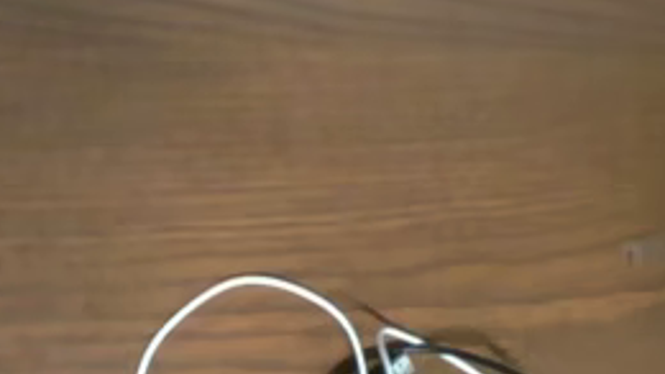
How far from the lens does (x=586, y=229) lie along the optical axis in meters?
0.528

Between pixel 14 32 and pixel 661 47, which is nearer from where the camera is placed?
pixel 14 32

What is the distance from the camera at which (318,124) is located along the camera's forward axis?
1.567 ft

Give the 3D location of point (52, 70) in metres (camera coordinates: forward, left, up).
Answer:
(0.433, 0.132, 0.057)

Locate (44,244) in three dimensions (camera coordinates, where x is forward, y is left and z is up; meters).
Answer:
(0.407, 0.126, -0.025)

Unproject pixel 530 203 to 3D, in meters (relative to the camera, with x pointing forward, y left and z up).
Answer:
(0.518, -0.126, -0.011)

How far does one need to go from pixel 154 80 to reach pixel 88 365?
0.472 ft

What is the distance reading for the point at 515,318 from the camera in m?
0.488

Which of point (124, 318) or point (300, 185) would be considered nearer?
point (124, 318)

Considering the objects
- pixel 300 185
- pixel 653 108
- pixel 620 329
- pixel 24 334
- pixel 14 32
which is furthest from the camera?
pixel 653 108

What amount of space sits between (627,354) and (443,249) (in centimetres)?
14.4

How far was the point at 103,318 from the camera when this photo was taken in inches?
16.01

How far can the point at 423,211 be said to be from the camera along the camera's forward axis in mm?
486

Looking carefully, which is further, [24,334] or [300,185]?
[300,185]

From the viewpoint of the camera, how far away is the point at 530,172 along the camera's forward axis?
525mm

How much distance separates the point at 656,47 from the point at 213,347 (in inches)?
15.84

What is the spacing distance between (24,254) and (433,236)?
0.686 feet

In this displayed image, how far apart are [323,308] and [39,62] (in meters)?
0.183

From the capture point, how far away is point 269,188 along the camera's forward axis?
45.6cm

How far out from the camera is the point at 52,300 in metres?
0.402

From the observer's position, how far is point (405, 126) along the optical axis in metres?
0.500

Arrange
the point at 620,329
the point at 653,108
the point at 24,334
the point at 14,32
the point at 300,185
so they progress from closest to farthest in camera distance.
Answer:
1. the point at 24,334
2. the point at 14,32
3. the point at 300,185
4. the point at 620,329
5. the point at 653,108

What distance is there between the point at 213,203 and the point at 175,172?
0.024m
